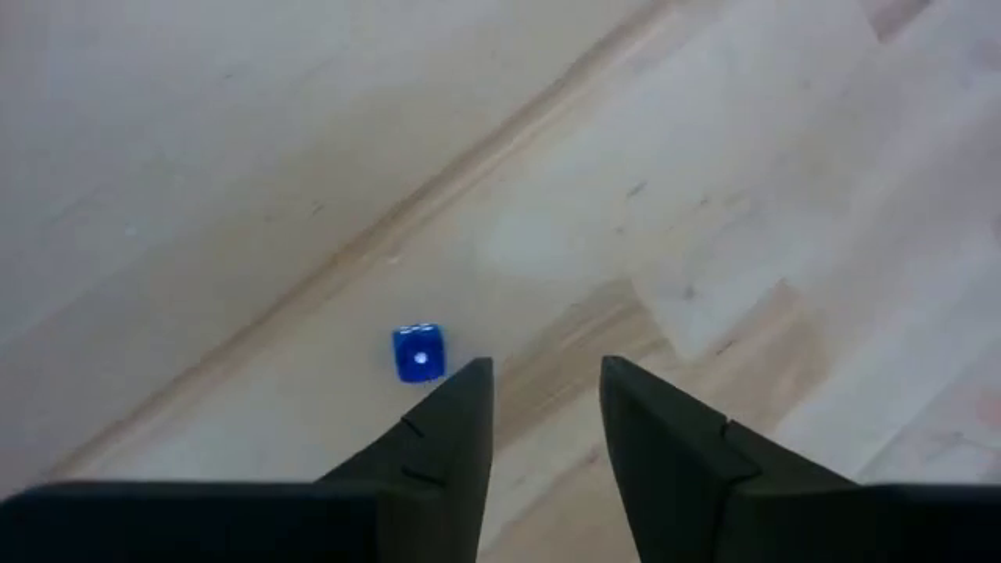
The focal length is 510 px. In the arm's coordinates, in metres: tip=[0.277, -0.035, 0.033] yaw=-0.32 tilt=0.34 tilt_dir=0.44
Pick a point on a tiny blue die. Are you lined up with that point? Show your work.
Tiny blue die: pixel (418, 355)
Where the gripper would land: (498, 330)
Gap right in the image ≈ -0.025 m
Gap up in the image ≈ -0.004 m
Image right, in the arm's axes = (cos(yaw), sin(yaw)) = (cos(-0.32), sin(-0.32)) = (0.949, -0.315)
Image up, in the arm's axes = (-sin(yaw), cos(yaw)) = (0.315, 0.949)
Move = gap right × image right + gap up × image up = -0.025 × (0.949, -0.315) + (-0.004) × (0.315, 0.949) = (-0.025, 0.004) m
Target = tip + move = (0.277, -0.035) + (-0.025, 0.004) = (0.252, -0.031) m
Distance to move = √((-0.025)² + 0.004²) = 0.025 m
Lined up (within 0.02 m)? 0.025 ≥ 0.02, so no
